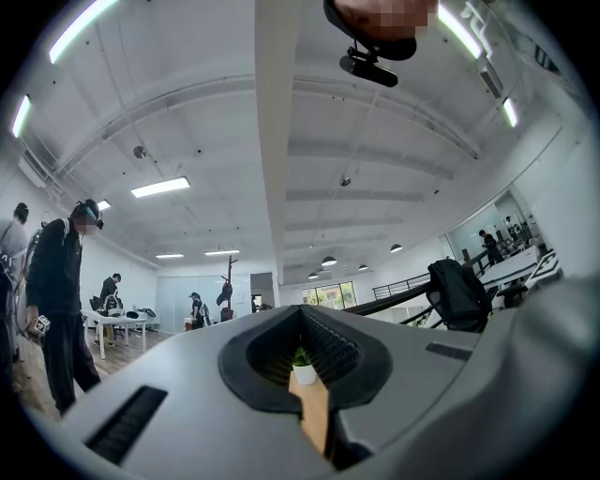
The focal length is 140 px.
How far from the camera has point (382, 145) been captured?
2.233 metres

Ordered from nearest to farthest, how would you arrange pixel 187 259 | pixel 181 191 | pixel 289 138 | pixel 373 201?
pixel 289 138, pixel 181 191, pixel 373 201, pixel 187 259

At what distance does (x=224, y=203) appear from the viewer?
3.113 meters

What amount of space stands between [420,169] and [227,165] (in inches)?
172.18

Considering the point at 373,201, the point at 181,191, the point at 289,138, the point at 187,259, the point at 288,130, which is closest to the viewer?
the point at 288,130

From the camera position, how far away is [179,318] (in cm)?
366.2

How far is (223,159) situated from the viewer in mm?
2118

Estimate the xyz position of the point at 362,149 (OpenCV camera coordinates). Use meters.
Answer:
(1.233, -1.699, 2.303)

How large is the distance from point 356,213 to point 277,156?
3.939 meters

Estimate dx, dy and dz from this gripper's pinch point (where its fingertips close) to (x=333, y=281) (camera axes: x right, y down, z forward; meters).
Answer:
(1.632, 1.942, 6.139)

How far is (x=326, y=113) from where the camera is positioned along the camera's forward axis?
65.95 inches

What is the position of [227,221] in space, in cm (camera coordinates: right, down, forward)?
(-198.5, -47.4, 375.2)

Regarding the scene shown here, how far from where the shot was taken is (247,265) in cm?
483.7

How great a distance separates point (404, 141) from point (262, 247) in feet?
16.852

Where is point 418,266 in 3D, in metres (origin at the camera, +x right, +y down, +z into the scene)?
(4.960, 1.162, 4.717)

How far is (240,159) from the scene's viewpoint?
2.209 m

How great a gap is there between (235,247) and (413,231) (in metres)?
7.123

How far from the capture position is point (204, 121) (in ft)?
4.736

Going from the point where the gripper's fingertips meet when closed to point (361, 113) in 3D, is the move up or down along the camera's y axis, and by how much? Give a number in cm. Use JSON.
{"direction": "up", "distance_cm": 200.4}

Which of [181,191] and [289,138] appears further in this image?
[181,191]

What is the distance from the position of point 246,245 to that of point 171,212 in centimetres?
270.7

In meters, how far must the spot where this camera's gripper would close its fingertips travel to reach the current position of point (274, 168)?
1.188

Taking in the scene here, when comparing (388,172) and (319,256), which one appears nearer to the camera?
(388,172)

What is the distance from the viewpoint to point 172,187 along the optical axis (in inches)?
60.63

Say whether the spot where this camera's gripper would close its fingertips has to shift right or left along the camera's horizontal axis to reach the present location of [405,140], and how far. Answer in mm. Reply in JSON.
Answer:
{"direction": "right", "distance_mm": 2151}

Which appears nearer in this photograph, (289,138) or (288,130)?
(288,130)

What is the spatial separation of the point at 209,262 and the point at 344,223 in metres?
4.973
